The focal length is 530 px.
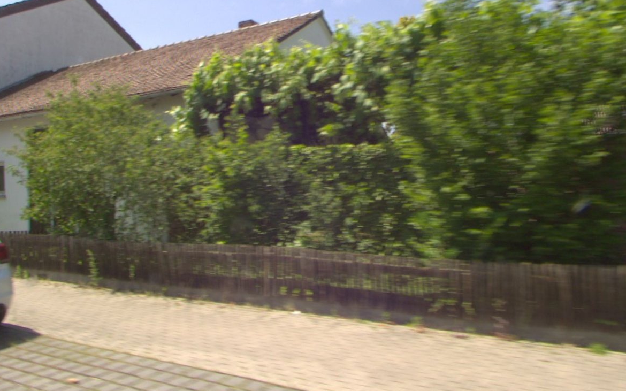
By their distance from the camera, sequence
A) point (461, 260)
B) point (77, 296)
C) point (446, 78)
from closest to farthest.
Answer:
point (446, 78)
point (461, 260)
point (77, 296)

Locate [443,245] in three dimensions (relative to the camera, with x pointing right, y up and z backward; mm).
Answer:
(1493, -550, -6087)

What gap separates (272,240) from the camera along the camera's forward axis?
782 centimetres

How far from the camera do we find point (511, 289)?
536cm

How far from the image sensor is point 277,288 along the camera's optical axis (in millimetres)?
6764

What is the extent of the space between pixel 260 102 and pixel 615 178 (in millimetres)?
5910

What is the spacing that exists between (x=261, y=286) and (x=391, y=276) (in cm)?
176

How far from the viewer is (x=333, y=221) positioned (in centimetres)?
759

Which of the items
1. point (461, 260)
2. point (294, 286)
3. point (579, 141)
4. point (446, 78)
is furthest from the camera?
point (294, 286)

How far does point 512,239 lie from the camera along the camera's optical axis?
5.81 m

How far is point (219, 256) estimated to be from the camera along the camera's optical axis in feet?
23.5

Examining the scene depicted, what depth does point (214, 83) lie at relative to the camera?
31.6ft

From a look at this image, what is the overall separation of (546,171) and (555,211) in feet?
1.63

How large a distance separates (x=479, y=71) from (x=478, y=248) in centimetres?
203

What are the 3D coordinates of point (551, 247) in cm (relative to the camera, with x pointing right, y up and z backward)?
(245, -52, -550)

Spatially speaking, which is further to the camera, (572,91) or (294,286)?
(294,286)

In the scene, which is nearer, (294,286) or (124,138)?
(294,286)

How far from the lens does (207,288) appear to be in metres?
7.38

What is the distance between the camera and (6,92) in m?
18.2

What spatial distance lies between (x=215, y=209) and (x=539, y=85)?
576 cm

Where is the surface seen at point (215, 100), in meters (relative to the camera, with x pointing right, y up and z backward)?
(-1.82, 1.70, -9.74)

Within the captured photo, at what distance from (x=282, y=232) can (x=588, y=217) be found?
4.32 m

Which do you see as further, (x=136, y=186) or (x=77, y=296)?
(x=136, y=186)
